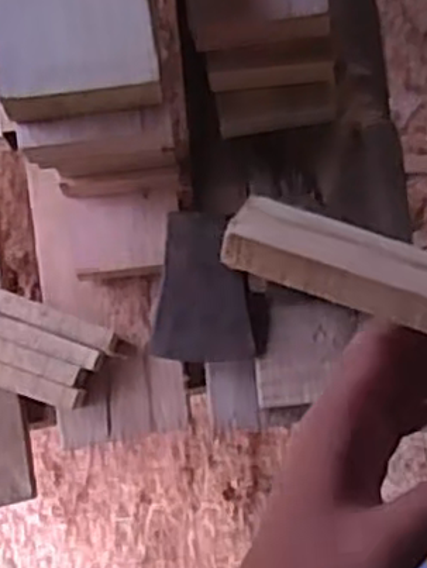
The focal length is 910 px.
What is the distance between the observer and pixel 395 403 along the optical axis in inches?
16.06

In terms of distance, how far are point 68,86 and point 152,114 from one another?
47mm

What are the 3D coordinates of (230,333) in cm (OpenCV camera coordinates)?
(1.2, 3.4, 62.4)

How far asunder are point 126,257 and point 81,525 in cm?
74.6

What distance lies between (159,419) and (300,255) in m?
0.35

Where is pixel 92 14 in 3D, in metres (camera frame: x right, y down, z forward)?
(-0.060, -0.135, 0.467)

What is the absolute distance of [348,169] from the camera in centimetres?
65.2

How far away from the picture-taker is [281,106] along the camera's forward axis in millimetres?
612

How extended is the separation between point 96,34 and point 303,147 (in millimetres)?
237

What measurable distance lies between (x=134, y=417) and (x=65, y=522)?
0.69 metres

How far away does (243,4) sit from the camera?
20.06 inches

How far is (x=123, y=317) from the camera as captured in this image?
2.231ft

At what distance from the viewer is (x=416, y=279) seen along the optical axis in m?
0.33

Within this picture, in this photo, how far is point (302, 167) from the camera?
0.66m

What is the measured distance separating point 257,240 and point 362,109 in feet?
1.19

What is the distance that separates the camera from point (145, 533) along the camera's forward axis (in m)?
1.29

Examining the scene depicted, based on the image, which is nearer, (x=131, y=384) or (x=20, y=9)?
(x=20, y=9)

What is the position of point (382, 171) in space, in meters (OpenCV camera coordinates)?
(0.122, -0.081, 0.647)

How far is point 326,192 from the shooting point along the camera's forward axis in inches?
25.78
